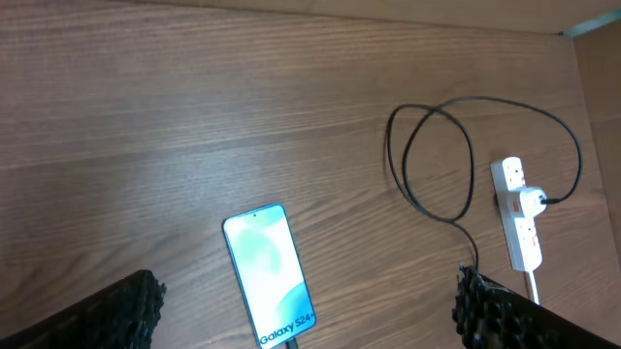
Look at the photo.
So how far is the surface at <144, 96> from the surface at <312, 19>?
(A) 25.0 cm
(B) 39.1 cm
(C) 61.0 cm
(A)
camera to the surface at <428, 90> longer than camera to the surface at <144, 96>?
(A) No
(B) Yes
(B)
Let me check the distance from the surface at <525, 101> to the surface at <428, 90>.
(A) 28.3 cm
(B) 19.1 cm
(A)
